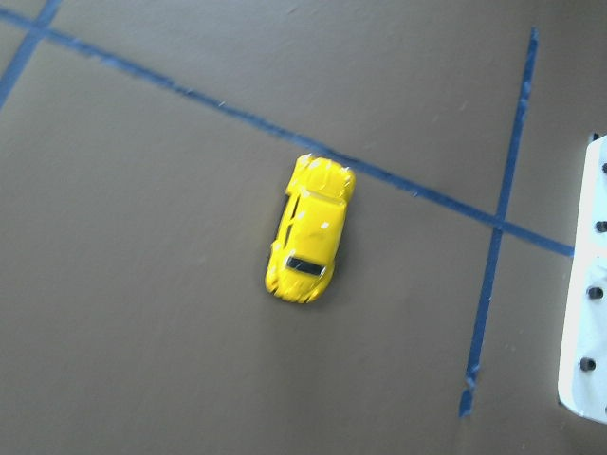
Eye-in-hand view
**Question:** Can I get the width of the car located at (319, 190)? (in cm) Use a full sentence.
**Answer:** From the image, the width of the car located at (319, 190) is estimated at 4.3 cm.

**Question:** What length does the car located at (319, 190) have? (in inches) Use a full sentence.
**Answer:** At full length, the car located at (319, 190) measures close to 4.2 in.

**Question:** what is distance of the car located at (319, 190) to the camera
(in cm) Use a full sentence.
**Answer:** The car located at (319, 190) lies at roughly 31.6 cm from the camera.

